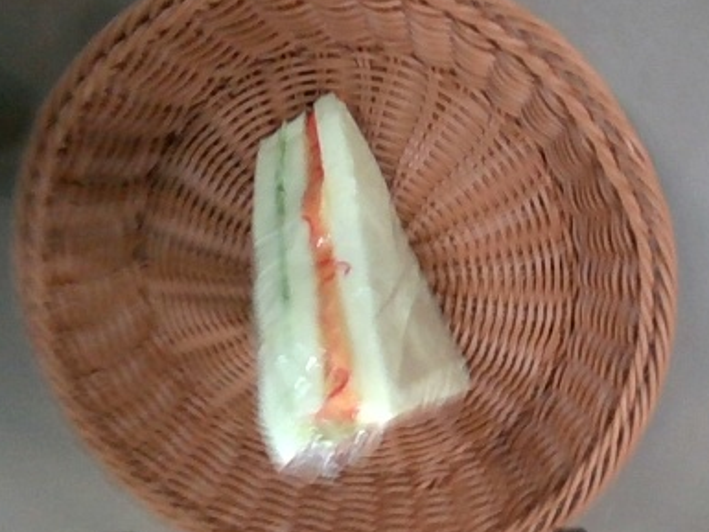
<question>is the spot at pixel (562, 142) closer than 10 cm to the camera
Reply YES or NO.</question>
<answer>NO</answer>
<question>Find the real distance, not the image one, between the spot at pixel (671, 319) and the spot at pixel (194, 424). In cm, please. Tell me briefly.</question>
<answer>I'd say 23.2 cm.</answer>
<question>closer to camera: the spot at pixel (671, 319) or the spot at pixel (43, 98)? Tell me briefly.</question>
<answer>Closer: the spot at pixel (671, 319)</answer>
<question>If I'm looking through this camera, how far away is the spot at pixel (453, 262) (cm)? Tell me briefly.</question>
<answer>I'd estimate 34.1 cm.</answer>
<question>Measure the straight-line distance from the spot at pixel (50, 262) to the spot at pixel (43, 98). In cm, please. Tell me briefly.</question>
<answer>Close to 9.3 cm.</answer>
<question>What's the as-the-crow-flies distance from the spot at pixel (562, 142) to the spot at pixel (199, 308) (cm)? Tell me briefly.</question>
<answer>I'd say 19.2 cm.</answer>
<question>Camera distance of the spot at pixel (194, 424) (cm)? Tell me briefly.</question>
<answer>I'd estimate 36.4 cm.</answer>
<question>Compute the depth of the spot at pixel (50, 262) in camera coordinates. In cm, please. Tell me briefly.</question>
<answer>Around 33.2 cm.</answer>
